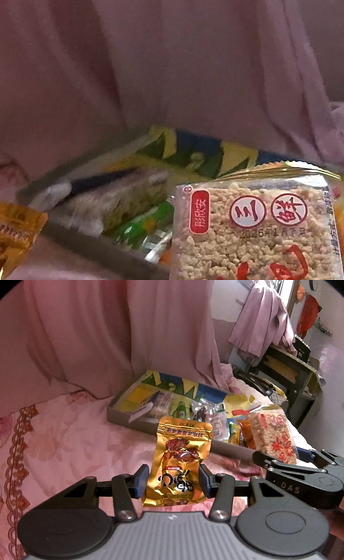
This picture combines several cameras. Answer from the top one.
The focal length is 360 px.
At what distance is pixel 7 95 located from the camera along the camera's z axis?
49.4 cm

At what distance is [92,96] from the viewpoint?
1.775 ft

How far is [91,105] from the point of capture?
1.793 ft

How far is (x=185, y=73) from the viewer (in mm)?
547

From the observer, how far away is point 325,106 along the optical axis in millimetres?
484

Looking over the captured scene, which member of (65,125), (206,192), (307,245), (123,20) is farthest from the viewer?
(65,125)

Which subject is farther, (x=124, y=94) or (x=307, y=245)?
(x=124, y=94)

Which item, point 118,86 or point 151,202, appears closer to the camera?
point 151,202

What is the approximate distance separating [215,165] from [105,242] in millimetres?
226

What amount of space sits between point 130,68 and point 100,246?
0.998 ft

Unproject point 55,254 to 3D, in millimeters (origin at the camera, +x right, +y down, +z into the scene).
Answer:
(-112, 99, 315)

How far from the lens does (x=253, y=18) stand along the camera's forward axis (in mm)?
482

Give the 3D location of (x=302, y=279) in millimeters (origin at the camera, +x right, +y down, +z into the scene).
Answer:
(45, 48, 113)

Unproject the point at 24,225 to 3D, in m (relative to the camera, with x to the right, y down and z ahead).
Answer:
(-0.084, 0.042, 0.187)

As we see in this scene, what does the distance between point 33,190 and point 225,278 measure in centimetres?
31.6

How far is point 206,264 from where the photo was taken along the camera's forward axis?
4.98 inches

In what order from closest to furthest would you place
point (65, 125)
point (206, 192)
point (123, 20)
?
point (206, 192) → point (123, 20) → point (65, 125)

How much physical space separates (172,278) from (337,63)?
0.621 meters

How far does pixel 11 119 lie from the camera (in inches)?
19.87

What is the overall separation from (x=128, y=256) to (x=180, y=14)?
37.9 cm

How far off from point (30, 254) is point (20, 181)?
0.159 metres

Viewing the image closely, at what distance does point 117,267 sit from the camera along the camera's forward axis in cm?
28.5

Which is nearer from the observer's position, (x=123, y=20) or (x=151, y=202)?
(x=151, y=202)
